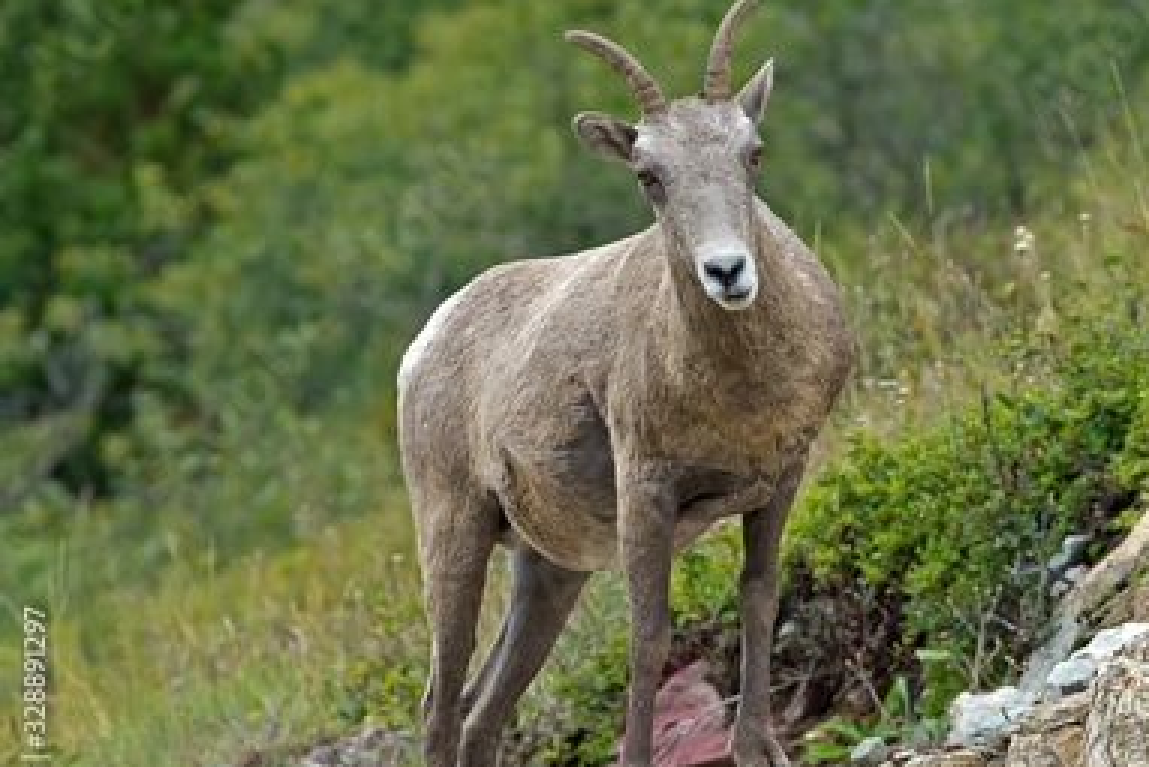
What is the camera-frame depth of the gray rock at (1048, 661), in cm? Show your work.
Edge pixels: (1078, 616), (1023, 698)
Real size across the line of sight ~ 30.0 cm
Size in pixels = sqrt((1078 - 1023)**2 + (698 - 616)**2) = 99 px
Focal length ~ 4020 px
Distance from the camera = focal length * real size / size in pixels = 4020 * 30.0 / 99 = 1218.2 cm
